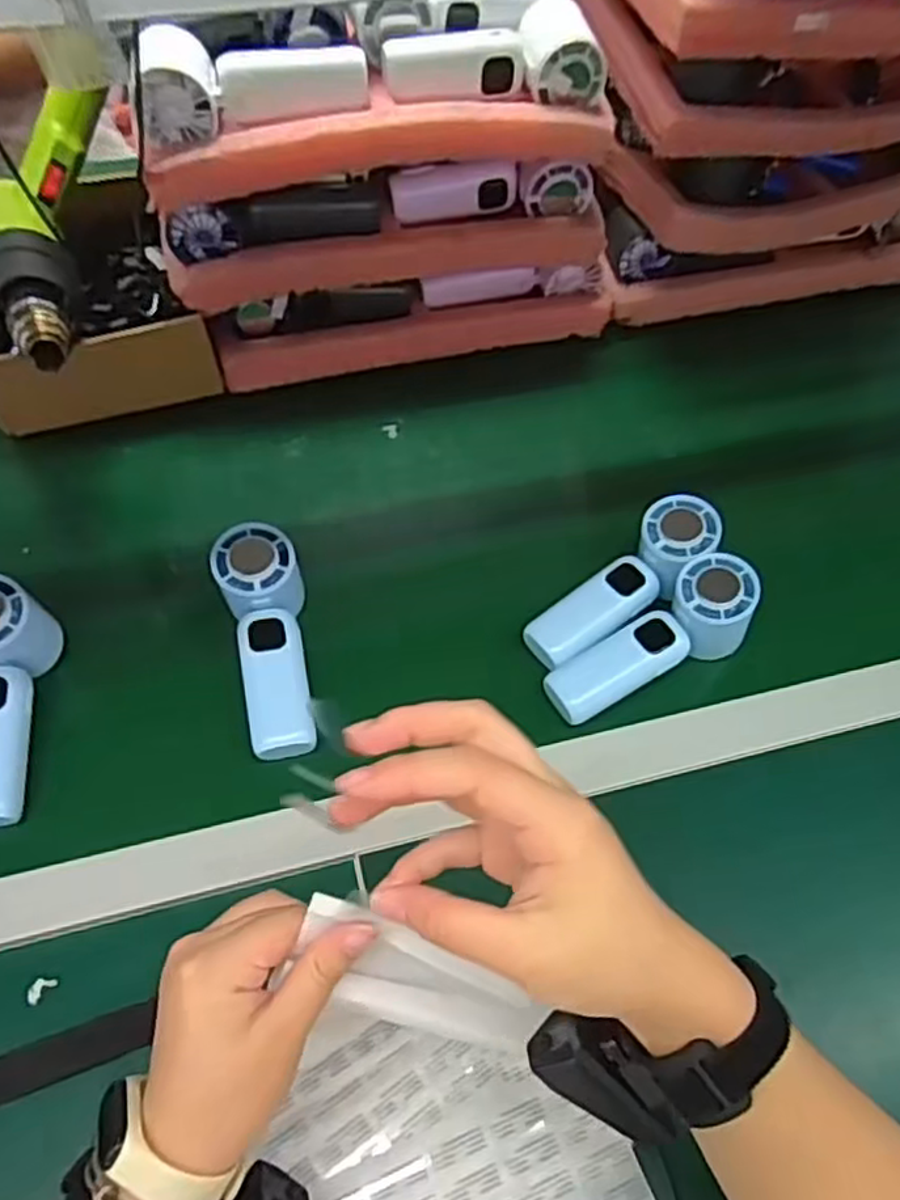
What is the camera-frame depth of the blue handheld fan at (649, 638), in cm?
56.3
